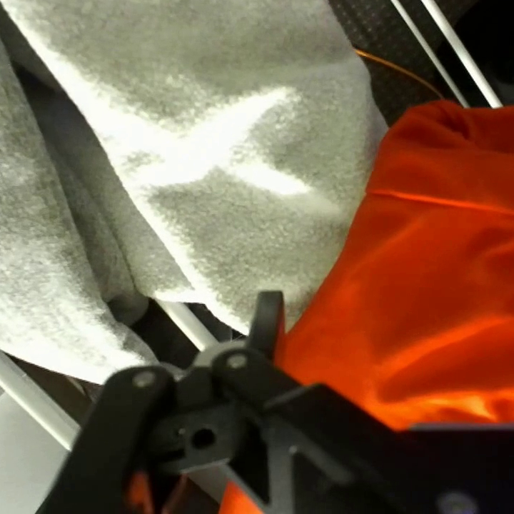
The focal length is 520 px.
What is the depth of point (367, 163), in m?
0.227
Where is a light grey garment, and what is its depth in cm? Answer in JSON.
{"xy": [216, 86], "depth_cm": 20.7}
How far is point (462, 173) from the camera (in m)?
0.192
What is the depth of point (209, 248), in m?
0.235
